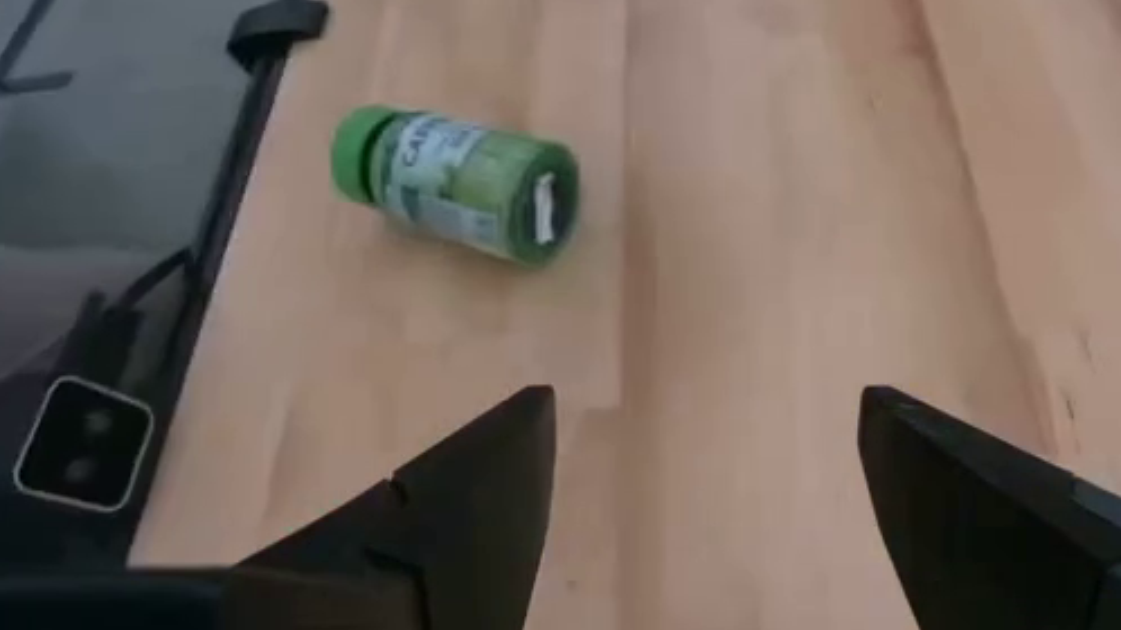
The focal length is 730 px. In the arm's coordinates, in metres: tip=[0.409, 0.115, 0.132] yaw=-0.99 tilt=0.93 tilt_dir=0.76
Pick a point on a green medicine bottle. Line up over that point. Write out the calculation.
Green medicine bottle: at (476, 183)
Spot straight below the gripper: (781, 577)
Gap right in the picture ≈ -0.097 m
Gap up in the picture ≈ 0.131 m
Picture right, in the arm's axes = (cos(yaw), sin(yaw)) = (cos(-0.99), sin(-0.99)) = (0.549, -0.836)
Picture up, in the arm's axes = (-sin(yaw), cos(yaw)) = (0.836, 0.549)
Move = gap right × picture right + gap up × picture up = -0.097 × (0.549, -0.836) + 0.131 × (0.836, 0.549) = (0.056, 0.153) m
Target = tip + move = (0.409, 0.115) + (0.056, 0.153) = (0.465, 0.268) m
Distance to move = √(0.056² + 0.153²) = 0.163 m
Lined up before the move (within 0.02 m)? 0.163 ≥ 0.02, so no
